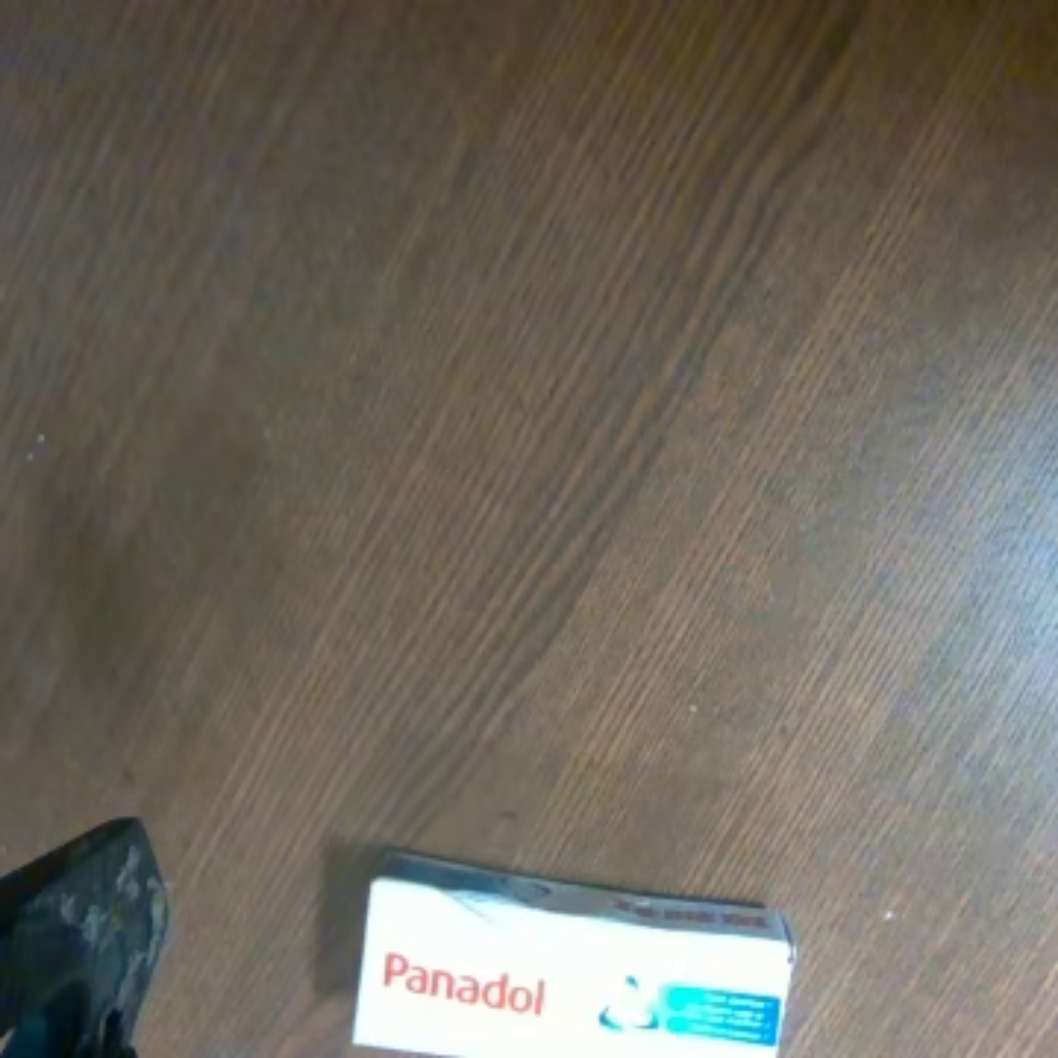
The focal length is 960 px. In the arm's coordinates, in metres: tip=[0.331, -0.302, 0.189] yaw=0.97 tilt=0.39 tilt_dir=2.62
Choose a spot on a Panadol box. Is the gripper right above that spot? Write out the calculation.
Panadol box: pixel (568, 988)
Going straight down, the gripper lands at: (643, 616)
Offset right in the picture: about -0.020 m
Offset up in the picture: about -0.102 m
Picture right, in the arm's axes = (cos(yaw), sin(yaw)) = (cos(0.97), sin(0.97)) = (0.565, 0.825)
Picture up, in the arm's axes = (-sin(yaw), cos(yaw)) = (-0.825, 0.565)
Move = offset right * picture right + offset up * picture up = -0.020 * (0.565, 0.825) + (-0.102) * (-0.825, 0.565) = (0.073, -0.074) m
Target = tip + move = (0.331, -0.302) + (0.073, -0.074) = (0.404, -0.376) m
Distance to move = sqrt(0.073^2 + (-0.074)^2) = 0.104 m
Lined up (within 0.02 m)? 0.104 >= 0.02, so no
